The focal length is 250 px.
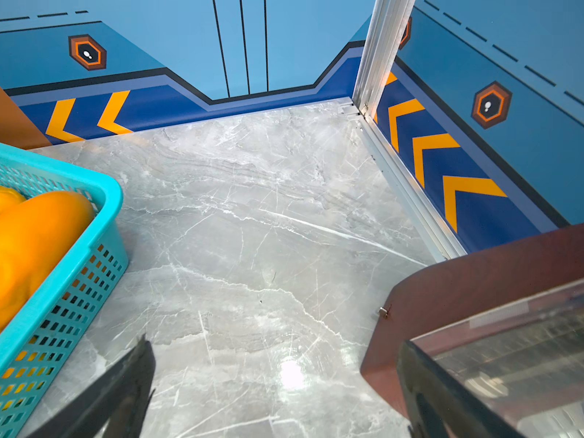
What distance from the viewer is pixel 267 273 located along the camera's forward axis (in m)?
0.287

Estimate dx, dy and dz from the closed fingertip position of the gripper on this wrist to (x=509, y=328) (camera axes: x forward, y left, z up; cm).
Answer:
(3.4, -11.3, -0.1)

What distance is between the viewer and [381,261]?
30.4cm

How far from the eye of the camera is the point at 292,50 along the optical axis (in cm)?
41.4

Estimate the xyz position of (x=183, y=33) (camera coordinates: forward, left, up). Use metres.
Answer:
(0.346, 0.160, 0.254)

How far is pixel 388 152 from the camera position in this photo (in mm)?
441

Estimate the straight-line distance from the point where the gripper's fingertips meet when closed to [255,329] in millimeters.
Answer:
172

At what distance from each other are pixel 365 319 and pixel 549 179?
0.738 ft

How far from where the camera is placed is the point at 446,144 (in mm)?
368

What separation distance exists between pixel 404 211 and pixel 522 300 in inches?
9.15

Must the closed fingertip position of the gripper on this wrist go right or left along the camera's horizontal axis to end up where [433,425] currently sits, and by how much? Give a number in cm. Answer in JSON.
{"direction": "right", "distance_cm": 5.1}

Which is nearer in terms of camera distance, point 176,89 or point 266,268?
point 266,268

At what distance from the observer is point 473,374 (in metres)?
0.161

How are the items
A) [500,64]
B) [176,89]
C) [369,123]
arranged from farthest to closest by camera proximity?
[369,123]
[176,89]
[500,64]

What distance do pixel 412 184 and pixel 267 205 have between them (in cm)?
25.3

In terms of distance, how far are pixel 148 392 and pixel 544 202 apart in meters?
0.370

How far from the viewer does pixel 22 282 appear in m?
0.158

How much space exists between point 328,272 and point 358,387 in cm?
10.6

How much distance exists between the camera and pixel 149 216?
0.316 meters

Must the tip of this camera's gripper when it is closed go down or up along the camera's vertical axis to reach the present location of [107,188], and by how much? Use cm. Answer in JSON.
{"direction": "up", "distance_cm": 7.4}

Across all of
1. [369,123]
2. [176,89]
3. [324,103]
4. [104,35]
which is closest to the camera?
[104,35]

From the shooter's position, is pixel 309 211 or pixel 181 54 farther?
pixel 181 54

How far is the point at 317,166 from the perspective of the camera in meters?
0.381

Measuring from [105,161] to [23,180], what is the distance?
0.127 m

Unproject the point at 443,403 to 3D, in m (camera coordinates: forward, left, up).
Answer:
(0.075, -0.043, -0.049)

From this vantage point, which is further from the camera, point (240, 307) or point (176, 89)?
point (176, 89)

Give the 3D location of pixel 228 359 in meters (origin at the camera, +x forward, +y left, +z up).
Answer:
(0.239, 0.063, -0.128)
